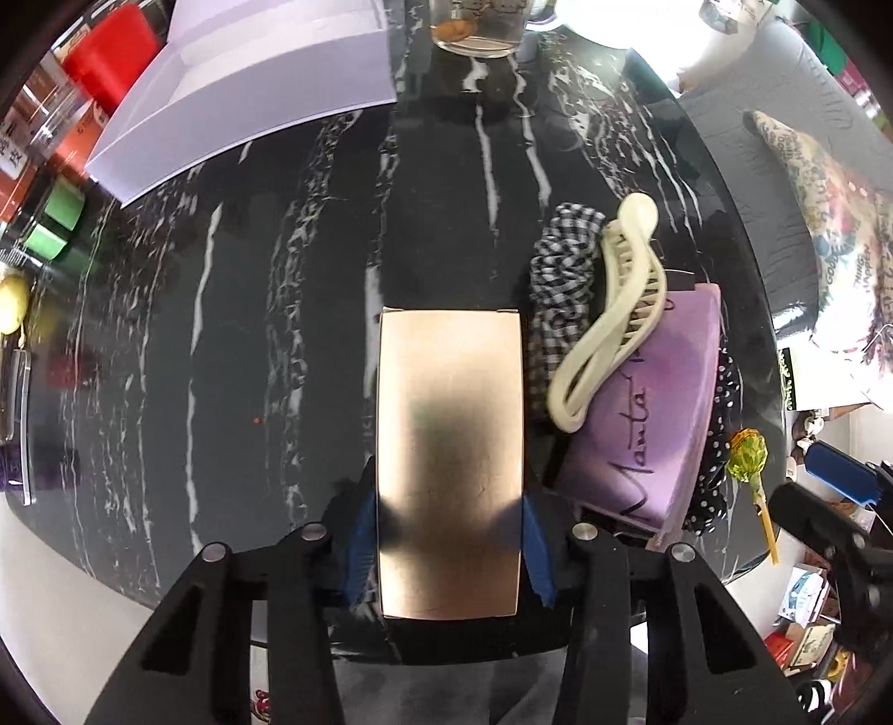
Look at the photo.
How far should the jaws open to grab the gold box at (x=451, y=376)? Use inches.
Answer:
It measures about 1.7 inches.
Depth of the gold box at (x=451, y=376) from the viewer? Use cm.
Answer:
About 10.2 centimetres from the camera.
